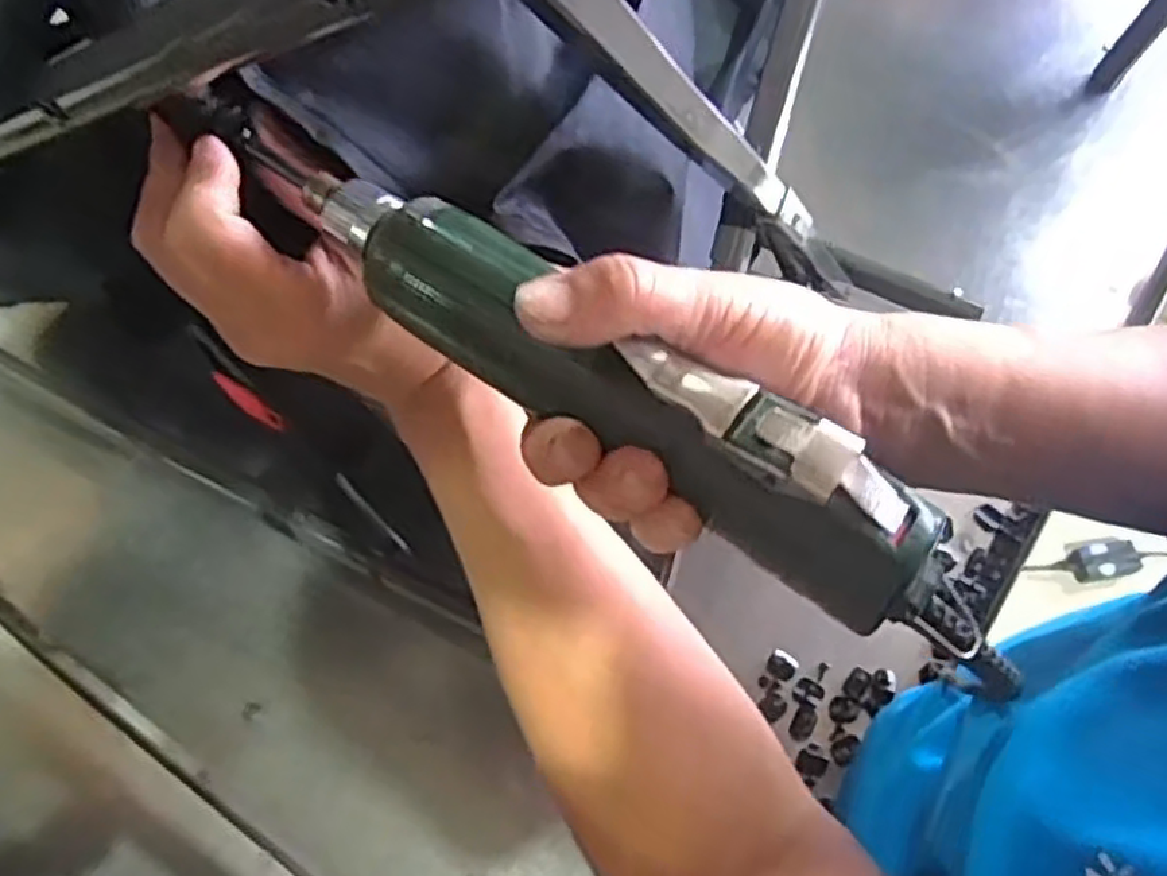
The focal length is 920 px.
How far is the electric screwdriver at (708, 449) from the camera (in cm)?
25.7
